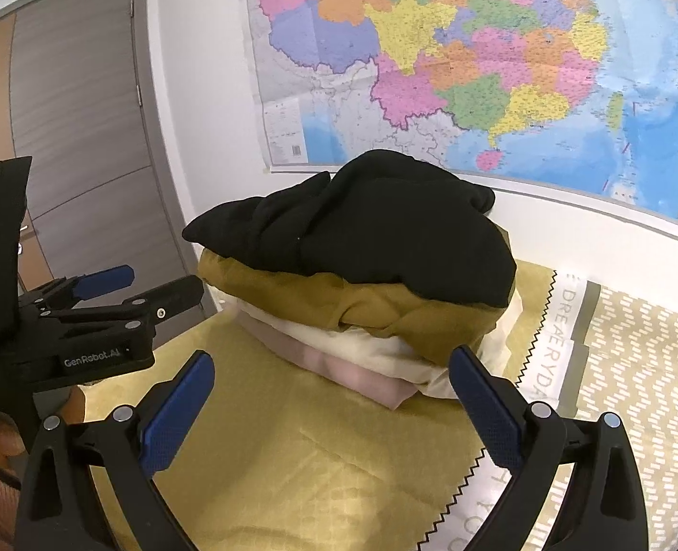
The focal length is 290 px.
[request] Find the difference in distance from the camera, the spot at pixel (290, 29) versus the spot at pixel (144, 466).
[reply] 15.1 inches.
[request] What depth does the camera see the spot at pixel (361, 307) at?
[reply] 9.3 inches.
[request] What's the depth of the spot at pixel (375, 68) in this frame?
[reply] 15.0 inches.
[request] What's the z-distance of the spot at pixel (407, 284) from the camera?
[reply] 8.7 inches.
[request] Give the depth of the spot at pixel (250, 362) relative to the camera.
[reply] 12.8 inches.
